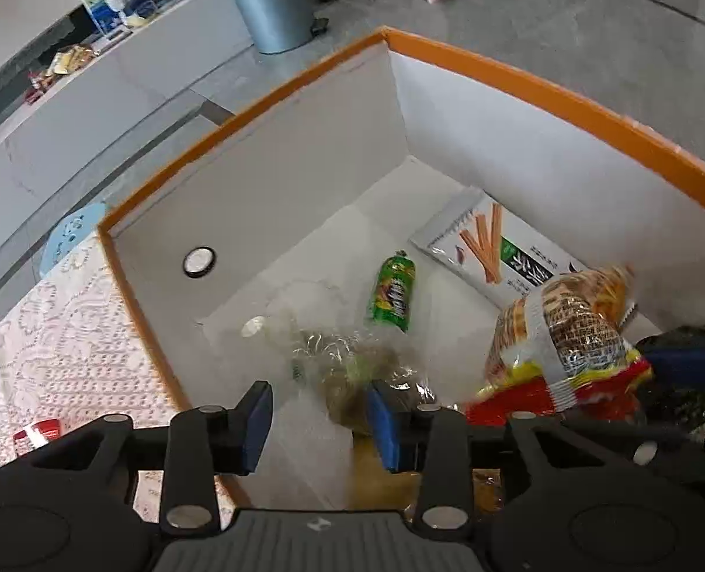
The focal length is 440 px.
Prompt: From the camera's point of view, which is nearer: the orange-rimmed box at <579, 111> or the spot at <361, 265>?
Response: orange-rimmed box at <579, 111>

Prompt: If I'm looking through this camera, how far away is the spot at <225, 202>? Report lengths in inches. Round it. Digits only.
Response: 10

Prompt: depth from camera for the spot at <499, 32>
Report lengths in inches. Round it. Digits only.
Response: 45

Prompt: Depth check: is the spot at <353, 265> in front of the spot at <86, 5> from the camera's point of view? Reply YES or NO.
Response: YES

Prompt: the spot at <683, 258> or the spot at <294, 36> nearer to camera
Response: spot at <683, 258>

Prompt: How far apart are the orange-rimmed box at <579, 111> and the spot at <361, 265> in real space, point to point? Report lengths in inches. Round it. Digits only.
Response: 6

